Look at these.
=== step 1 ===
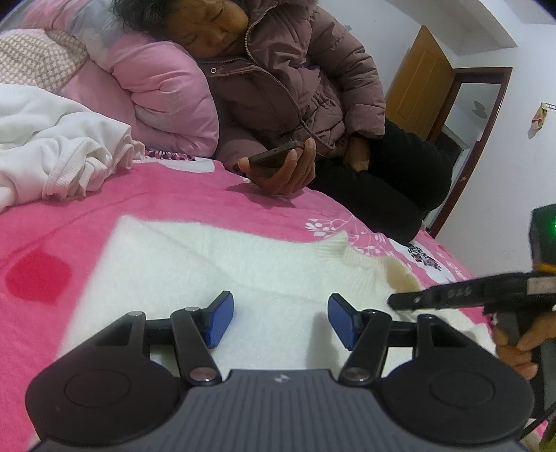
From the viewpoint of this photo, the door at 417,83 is 171.3 centimeters away.
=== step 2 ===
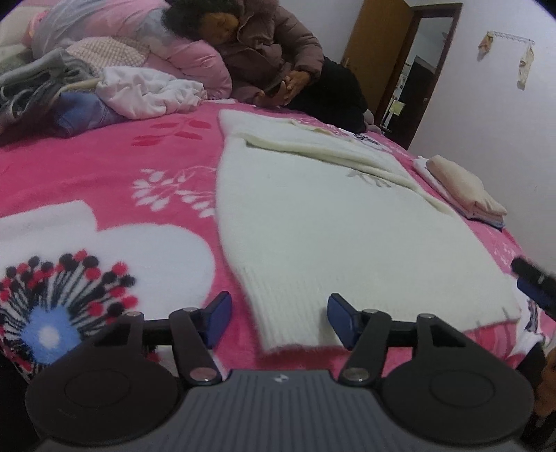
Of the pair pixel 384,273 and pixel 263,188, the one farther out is pixel 263,188.
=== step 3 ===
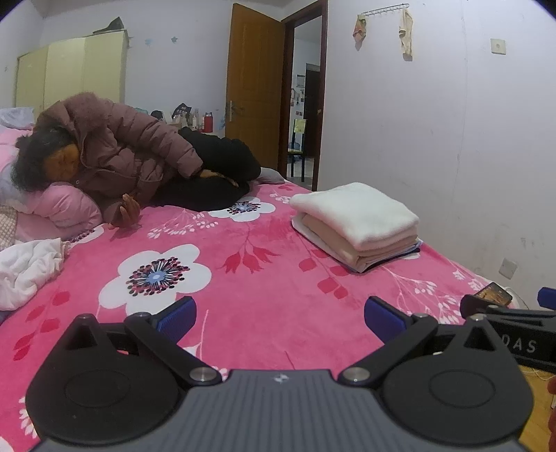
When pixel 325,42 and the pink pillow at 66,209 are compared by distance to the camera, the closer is the pink pillow at 66,209.
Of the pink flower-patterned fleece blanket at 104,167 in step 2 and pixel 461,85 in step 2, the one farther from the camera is pixel 461,85 in step 2.
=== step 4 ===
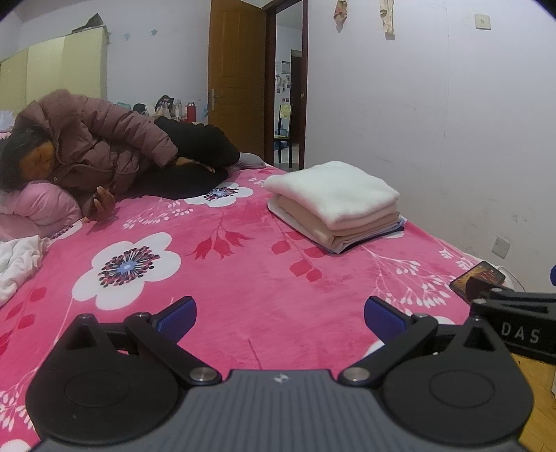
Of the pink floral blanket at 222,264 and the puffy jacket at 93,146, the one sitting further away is the puffy jacket.
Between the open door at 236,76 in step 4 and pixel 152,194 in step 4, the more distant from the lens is the open door at 236,76 in step 4.
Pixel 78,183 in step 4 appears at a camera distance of 65.8 centimeters.
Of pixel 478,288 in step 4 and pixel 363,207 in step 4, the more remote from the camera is pixel 363,207 in step 4.
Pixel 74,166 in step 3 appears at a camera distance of 60.0 centimeters.
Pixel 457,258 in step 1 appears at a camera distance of 149.2 centimeters.
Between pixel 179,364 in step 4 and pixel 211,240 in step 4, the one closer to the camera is pixel 179,364 in step 4.
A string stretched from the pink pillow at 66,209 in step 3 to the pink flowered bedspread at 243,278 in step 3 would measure 59.2 centimeters.
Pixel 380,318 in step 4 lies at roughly 12.7 centimeters from the camera.
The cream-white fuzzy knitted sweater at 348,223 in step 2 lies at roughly 27.5 centimeters from the camera.
